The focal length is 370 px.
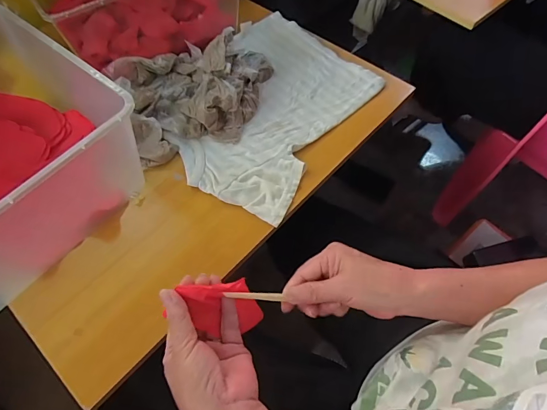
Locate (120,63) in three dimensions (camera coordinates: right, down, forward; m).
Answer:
(-0.227, -0.209, 0.545)

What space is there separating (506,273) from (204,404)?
0.300 m

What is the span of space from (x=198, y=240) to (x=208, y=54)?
0.278m

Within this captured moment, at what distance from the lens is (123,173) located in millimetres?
490

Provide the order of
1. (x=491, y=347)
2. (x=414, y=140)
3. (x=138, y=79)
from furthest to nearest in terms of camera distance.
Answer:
(x=414, y=140) > (x=138, y=79) > (x=491, y=347)

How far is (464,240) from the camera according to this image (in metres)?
0.759

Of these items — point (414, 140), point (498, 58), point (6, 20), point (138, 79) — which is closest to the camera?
point (6, 20)

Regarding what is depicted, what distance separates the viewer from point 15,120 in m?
0.503

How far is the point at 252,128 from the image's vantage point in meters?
0.535

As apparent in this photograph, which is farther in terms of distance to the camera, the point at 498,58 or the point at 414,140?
the point at 414,140

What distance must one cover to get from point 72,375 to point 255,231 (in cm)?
24.6

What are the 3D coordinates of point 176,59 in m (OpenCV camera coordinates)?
(-0.153, -0.228, 0.579)

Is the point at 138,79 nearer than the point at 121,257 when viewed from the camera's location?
No

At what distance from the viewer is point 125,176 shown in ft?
1.610

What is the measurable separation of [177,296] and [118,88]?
8.75 inches

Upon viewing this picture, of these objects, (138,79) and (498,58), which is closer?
(138,79)

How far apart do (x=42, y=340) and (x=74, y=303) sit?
0.047m

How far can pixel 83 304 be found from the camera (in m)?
0.417

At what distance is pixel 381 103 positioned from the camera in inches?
22.03

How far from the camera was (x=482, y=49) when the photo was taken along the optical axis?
2.391 ft

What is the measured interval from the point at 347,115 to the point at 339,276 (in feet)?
0.913

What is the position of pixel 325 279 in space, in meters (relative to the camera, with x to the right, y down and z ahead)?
(0.053, 0.075, 0.372)

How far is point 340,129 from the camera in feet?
1.749
